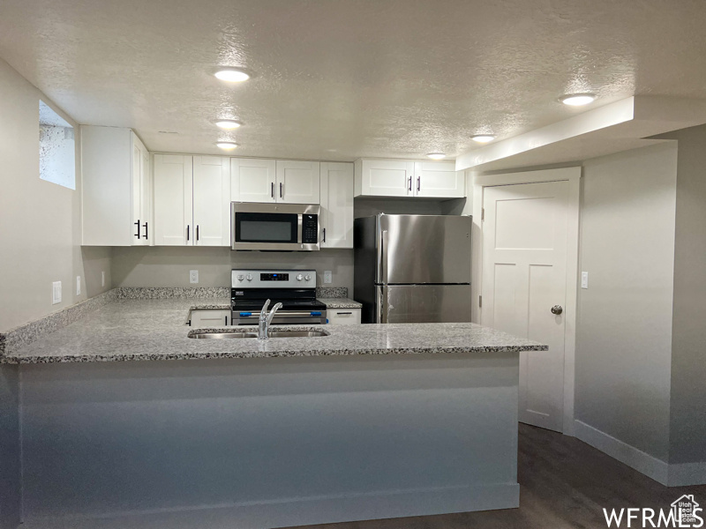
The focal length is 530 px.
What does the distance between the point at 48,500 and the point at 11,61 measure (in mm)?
1891

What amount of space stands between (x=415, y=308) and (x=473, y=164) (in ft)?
4.03

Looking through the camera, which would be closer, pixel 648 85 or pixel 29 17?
pixel 29 17

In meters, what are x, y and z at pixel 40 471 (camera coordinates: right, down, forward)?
(-1.39, 0.92, 2.35)

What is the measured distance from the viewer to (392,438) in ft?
8.79

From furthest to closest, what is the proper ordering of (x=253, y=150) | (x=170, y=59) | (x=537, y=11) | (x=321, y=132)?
(x=253, y=150) → (x=321, y=132) → (x=170, y=59) → (x=537, y=11)

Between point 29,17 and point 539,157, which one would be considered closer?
point 29,17

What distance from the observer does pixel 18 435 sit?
2305 mm

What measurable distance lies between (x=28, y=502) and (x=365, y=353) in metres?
1.63

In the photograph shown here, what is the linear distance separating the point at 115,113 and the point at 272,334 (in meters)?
1.55

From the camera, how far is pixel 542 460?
11.1ft

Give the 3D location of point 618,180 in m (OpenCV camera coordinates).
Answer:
(1.76, -0.56, 3.51)

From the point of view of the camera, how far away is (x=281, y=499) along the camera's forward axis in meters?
2.57

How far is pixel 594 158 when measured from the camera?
3725 millimetres

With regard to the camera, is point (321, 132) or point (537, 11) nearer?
point (537, 11)

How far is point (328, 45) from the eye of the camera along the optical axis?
194 centimetres

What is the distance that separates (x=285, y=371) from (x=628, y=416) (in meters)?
2.29

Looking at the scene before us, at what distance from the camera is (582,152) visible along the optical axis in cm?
350

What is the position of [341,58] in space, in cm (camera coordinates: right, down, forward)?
(-4, -81, 208)

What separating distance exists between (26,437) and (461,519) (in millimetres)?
2077

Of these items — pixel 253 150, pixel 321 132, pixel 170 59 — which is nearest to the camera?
pixel 170 59

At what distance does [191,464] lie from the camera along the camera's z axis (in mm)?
2482

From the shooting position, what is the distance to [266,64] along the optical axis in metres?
2.15
